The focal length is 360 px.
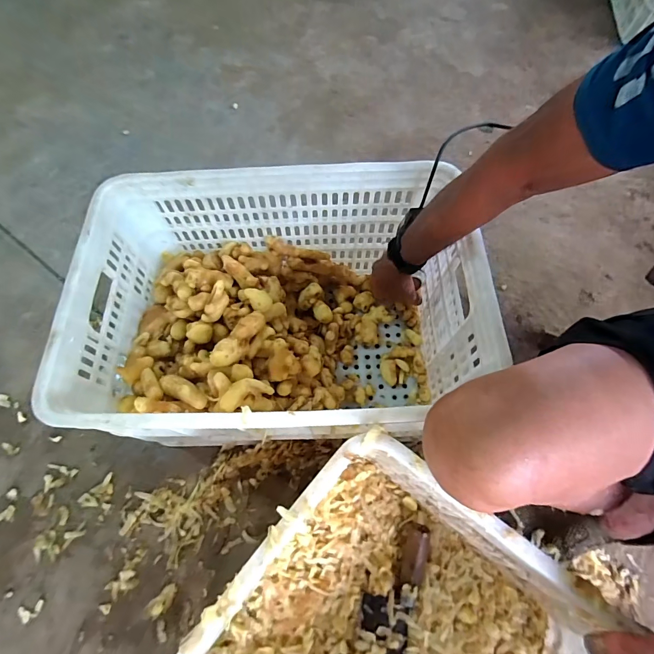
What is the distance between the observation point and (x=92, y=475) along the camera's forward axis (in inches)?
24.44

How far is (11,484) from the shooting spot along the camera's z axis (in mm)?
618

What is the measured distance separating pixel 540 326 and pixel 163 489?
0.754 meters

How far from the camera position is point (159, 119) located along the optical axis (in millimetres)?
989

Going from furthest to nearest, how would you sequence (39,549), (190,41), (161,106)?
(190,41), (161,106), (39,549)

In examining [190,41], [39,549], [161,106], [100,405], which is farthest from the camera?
[190,41]

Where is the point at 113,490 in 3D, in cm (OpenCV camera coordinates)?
(-36.5, 27.8, 61.4)

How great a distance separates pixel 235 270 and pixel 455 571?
53.8 cm

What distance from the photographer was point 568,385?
281 mm

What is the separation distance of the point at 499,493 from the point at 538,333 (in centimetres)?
54.8

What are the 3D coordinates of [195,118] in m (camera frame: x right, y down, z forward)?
(-0.375, -0.591, 0.994)

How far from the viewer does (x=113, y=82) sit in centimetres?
100.8

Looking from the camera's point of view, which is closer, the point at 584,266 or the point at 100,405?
the point at 100,405

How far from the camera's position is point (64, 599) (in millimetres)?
558

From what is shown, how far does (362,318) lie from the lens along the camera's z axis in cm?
69.5

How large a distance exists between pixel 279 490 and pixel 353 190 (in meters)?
0.496

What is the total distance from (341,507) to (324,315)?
31.2 centimetres

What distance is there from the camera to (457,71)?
1.024 metres

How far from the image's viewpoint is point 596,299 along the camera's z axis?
74.8 centimetres

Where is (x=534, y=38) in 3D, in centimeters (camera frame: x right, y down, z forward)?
(63.3, -88.1, 110.2)

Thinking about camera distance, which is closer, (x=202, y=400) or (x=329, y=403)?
(x=202, y=400)

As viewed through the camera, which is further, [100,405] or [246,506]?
[246,506]

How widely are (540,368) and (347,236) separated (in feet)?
1.378
